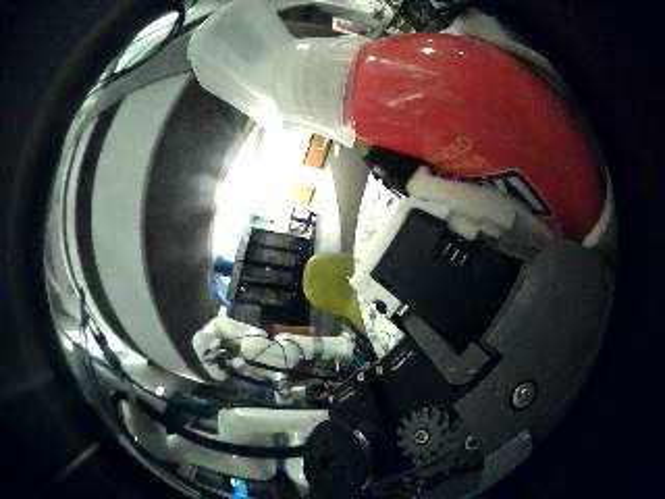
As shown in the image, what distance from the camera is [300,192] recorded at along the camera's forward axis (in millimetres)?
4979

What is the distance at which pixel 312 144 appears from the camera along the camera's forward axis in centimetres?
442.1

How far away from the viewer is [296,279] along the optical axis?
12.961ft

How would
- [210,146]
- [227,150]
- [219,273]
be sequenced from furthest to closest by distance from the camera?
1. [219,273]
2. [227,150]
3. [210,146]

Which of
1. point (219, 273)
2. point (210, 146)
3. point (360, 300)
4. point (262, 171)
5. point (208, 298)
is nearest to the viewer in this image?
point (360, 300)

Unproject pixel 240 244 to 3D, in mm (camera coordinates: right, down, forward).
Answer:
(-2196, -62, 3474)

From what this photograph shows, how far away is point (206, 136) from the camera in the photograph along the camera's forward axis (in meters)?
1.35

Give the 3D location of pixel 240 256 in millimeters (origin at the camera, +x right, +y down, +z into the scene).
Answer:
(-2148, 231, 3395)

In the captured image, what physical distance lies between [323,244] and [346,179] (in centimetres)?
144.6

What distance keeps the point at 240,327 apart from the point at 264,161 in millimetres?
5175

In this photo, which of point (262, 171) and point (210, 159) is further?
point (262, 171)

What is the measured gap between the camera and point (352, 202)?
8.425 feet

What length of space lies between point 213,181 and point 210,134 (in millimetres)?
828

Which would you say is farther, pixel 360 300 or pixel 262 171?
pixel 262 171

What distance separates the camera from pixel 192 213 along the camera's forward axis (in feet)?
5.68

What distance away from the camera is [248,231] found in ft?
11.81

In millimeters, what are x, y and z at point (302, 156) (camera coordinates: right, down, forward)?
(-944, -2876, 4614)

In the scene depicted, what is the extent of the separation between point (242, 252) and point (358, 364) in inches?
144.29

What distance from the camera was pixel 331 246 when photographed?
302.3 centimetres

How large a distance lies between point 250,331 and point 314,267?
69.6 centimetres

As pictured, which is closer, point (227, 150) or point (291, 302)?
point (227, 150)

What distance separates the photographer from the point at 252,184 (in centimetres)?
432.5

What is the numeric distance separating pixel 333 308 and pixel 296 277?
2968 mm
